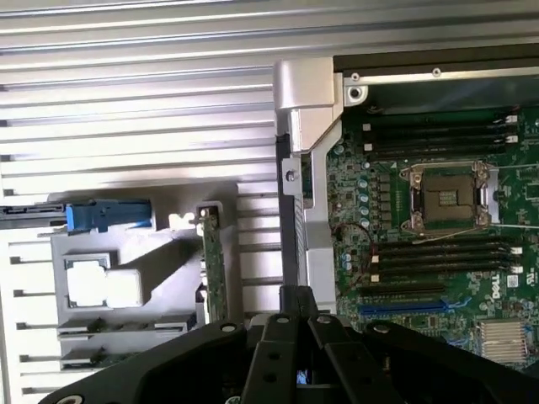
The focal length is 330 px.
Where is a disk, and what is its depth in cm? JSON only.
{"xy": [110, 215], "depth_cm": 25.9}
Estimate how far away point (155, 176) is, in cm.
37.7
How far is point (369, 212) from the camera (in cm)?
35.6
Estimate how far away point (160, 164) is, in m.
0.38
